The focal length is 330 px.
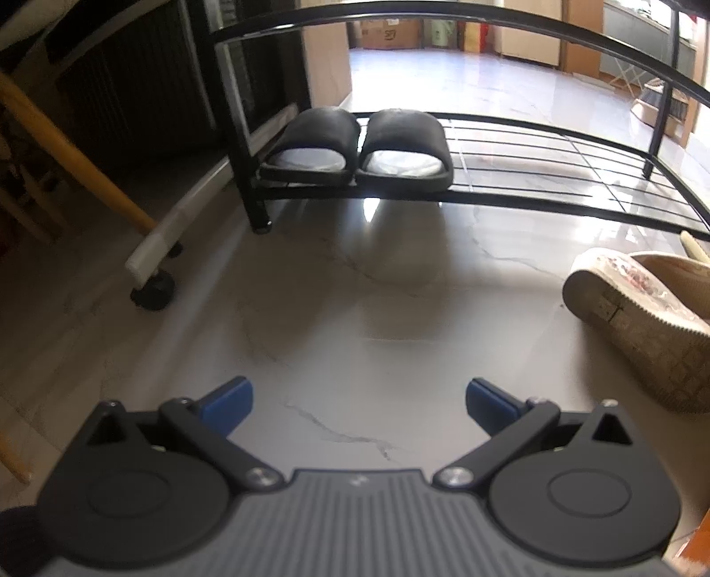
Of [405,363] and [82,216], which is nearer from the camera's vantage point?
[405,363]

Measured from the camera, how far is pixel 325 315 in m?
0.309

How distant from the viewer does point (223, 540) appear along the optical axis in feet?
0.132

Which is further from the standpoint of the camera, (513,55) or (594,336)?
(513,55)

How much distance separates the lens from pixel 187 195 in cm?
34.7

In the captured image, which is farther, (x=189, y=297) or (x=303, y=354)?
(x=189, y=297)

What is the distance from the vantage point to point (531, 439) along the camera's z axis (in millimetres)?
71

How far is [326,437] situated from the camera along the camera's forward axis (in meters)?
0.232

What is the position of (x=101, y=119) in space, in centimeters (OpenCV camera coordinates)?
(-50.9, -36.7, 43.0)

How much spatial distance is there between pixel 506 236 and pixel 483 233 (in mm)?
31

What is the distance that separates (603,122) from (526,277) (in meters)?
0.977

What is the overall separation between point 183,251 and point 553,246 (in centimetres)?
47.9

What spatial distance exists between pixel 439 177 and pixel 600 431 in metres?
0.298

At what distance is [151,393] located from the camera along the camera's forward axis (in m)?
0.265

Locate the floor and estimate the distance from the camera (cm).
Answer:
(355, 311), 30.9 cm

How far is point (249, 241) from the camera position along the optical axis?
0.396 meters

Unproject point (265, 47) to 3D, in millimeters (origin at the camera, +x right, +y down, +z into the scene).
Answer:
(-167, -467, 451)

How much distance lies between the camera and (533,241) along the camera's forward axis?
0.355 metres
